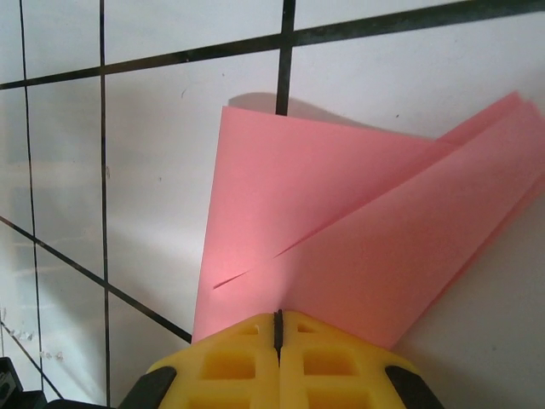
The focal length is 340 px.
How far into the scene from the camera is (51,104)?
18.4 cm

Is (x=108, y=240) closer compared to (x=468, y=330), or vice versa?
(x=468, y=330)

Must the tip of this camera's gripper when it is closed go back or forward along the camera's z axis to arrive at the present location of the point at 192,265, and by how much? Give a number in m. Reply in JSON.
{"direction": "forward", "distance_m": 0.026}

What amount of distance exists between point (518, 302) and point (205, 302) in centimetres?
8.8

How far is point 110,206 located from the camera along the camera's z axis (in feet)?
0.503

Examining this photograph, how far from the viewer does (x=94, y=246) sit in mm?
167

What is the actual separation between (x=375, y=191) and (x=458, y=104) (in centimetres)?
2.3

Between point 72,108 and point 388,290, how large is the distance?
171mm

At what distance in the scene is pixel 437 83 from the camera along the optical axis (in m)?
0.066

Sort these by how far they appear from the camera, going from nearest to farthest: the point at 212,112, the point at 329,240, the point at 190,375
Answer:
the point at 190,375 → the point at 329,240 → the point at 212,112

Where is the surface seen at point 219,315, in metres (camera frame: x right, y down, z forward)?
(-0.017, 0.035, 0.111)

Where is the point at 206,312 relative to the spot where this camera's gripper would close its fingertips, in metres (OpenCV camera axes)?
(-0.025, 0.001, 0.022)

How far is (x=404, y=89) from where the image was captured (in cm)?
7.0

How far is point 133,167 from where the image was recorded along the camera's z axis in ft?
0.451

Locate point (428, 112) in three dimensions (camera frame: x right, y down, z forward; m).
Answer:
(0.032, -0.019, 0.067)

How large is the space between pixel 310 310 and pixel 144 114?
96 millimetres

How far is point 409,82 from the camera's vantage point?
2.71 inches

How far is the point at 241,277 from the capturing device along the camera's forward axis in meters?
0.103

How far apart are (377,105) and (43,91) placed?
196 millimetres

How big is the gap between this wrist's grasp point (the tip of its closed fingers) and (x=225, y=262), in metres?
0.028

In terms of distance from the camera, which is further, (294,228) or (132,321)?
(132,321)

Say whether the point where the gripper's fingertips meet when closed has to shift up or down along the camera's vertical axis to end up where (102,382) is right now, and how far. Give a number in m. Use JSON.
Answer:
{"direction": "down", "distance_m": 0.059}

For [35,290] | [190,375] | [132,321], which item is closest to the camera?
[190,375]

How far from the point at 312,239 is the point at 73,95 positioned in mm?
150

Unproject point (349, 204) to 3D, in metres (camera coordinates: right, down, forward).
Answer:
(0.018, -0.001, 0.078)

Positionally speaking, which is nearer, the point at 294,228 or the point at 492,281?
the point at 492,281

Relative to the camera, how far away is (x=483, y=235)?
0.063 meters
